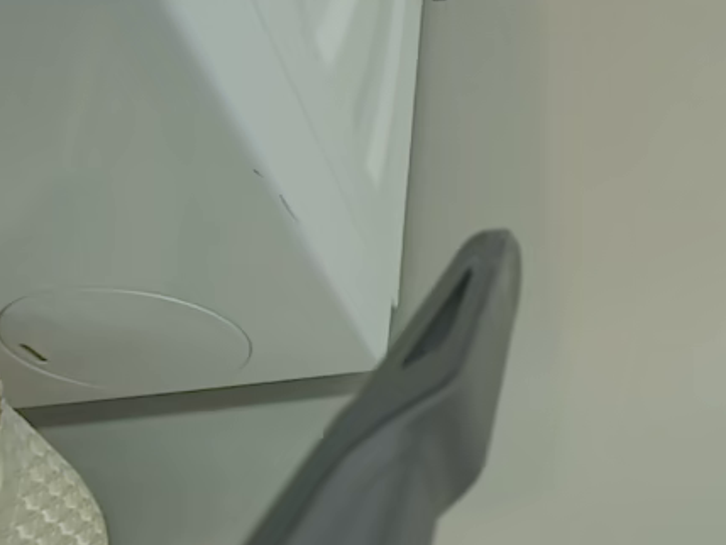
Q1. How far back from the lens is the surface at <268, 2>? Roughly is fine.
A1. 0.34 m

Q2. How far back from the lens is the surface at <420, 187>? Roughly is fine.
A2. 0.59 m

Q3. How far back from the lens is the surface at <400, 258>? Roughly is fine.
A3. 0.53 m

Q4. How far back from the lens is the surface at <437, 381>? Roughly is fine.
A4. 0.08 m

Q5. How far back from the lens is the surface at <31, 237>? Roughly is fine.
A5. 0.39 m

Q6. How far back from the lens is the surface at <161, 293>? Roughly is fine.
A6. 0.42 m

